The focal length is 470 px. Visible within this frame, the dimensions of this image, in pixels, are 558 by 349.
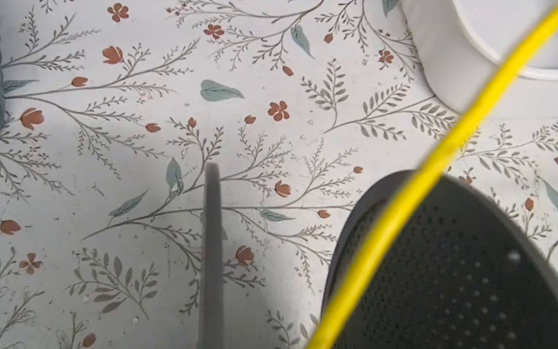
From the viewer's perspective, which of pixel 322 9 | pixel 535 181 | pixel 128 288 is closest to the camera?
pixel 128 288

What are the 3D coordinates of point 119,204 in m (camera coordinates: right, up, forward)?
(-0.102, -0.018, 0.288)

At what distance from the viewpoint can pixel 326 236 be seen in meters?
0.32

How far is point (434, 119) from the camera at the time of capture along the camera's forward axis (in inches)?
15.27

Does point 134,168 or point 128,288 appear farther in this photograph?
point 134,168

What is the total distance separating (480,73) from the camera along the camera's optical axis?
0.35 metres

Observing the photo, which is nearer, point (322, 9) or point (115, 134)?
point (115, 134)

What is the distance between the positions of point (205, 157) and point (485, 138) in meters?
0.22

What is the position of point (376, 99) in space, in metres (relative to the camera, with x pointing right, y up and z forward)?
(0.071, 0.051, 0.383)

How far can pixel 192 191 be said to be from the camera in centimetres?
30.6

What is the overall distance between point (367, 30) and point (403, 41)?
1.20 inches

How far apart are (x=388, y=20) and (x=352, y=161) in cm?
14.0

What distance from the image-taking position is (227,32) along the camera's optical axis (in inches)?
14.90

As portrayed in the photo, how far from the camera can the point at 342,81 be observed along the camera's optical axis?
383 mm

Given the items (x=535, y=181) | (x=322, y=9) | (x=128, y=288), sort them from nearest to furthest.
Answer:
(x=128, y=288)
(x=535, y=181)
(x=322, y=9)

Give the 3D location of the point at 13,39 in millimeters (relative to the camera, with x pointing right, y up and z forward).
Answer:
(-191, 90, 326)

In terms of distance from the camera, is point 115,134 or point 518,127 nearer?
point 115,134

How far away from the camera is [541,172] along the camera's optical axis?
0.39 metres

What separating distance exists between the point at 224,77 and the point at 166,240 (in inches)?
5.11

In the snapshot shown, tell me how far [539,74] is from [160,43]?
0.26 m

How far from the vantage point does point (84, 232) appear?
0.898 feet

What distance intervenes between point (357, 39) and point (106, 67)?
200mm

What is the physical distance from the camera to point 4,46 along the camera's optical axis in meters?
0.32
